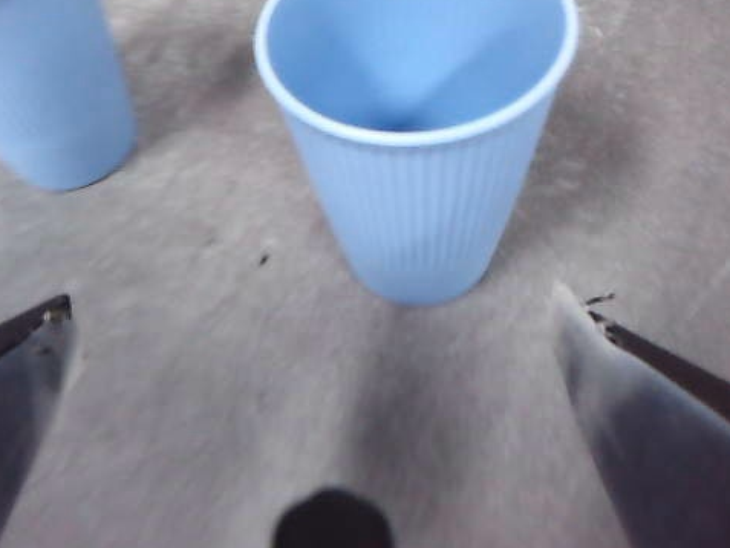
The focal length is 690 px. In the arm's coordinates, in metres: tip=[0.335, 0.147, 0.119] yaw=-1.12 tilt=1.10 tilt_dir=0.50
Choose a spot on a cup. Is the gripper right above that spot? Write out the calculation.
Cup: at (418, 101)
Where the gripper would land: (347, 489)
Error right in the picture ≈ 0.030 m
Error up in the picture ≈ 0.118 m
Picture right, in the arm's axes = (cos(yaw), sin(yaw)) = (cos(-1.12), sin(-1.12)) = (0.436, -0.900)
Picture up, in the arm's axes = (-sin(yaw), cos(yaw)) = (0.900, 0.436)
Move = error right × picture right + error up × picture up = 0.030 × (0.436, -0.900) + 0.118 × (0.900, 0.436) = (0.119, 0.024) m
Goal = tip + move = (0.335, 0.147) + (0.119, 0.024) = (0.454, 0.171) m
Length of the move = √(0.119² + 0.024²) = 0.121 m
Lined up (within 0.02 m)? 0.121 ≥ 0.02, so no
